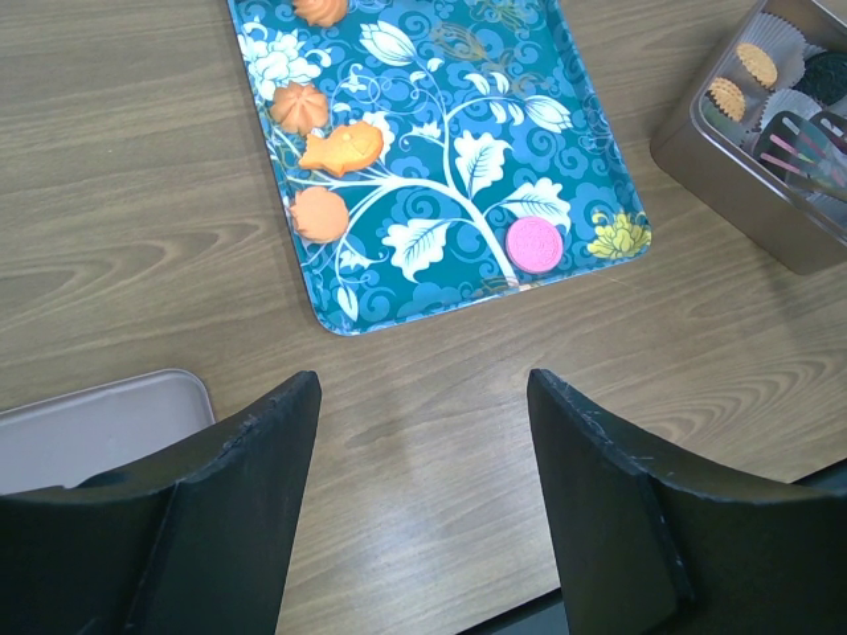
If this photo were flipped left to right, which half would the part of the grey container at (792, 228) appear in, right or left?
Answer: left
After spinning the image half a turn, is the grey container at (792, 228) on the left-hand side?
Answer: yes
